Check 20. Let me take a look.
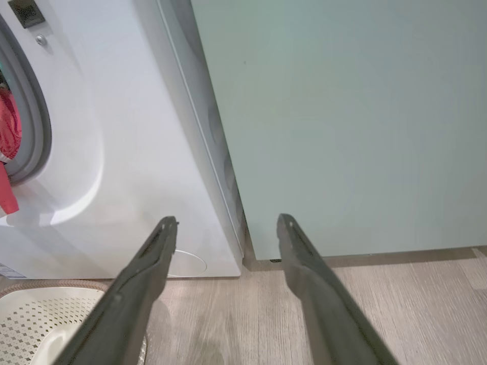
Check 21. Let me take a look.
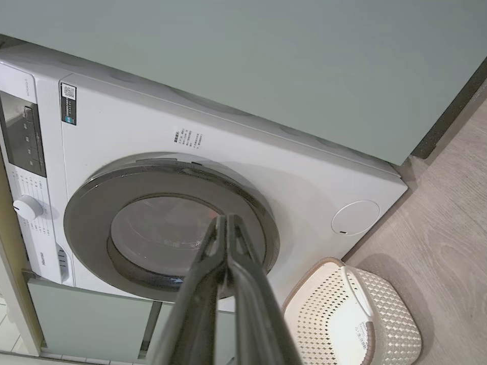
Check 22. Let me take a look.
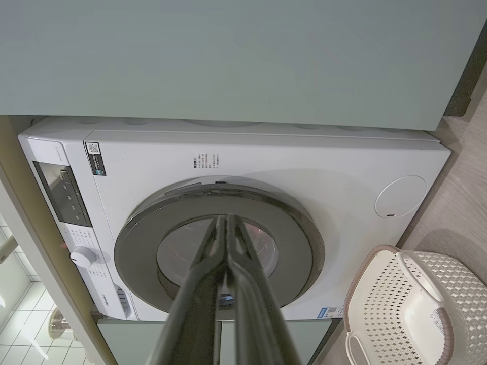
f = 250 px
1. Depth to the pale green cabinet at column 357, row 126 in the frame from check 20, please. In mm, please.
244 millimetres
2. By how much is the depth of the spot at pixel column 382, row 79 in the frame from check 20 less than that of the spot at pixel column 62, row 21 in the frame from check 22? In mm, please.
108 millimetres
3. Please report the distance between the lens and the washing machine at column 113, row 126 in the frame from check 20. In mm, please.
238 millimetres
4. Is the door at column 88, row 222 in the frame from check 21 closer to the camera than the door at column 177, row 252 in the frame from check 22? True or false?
True
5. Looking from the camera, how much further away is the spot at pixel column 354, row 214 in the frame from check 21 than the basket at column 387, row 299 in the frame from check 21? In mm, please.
101 millimetres
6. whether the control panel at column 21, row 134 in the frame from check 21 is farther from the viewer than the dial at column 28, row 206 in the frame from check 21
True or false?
False
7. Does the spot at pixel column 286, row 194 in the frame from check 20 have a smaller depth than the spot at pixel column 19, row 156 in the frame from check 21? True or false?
True
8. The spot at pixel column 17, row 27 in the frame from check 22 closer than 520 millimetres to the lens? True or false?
True
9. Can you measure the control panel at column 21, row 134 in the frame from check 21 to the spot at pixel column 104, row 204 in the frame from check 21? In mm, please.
196 millimetres
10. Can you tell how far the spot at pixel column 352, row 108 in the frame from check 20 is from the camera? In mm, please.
230 millimetres
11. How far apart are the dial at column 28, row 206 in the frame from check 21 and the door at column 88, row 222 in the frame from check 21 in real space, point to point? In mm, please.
137 millimetres
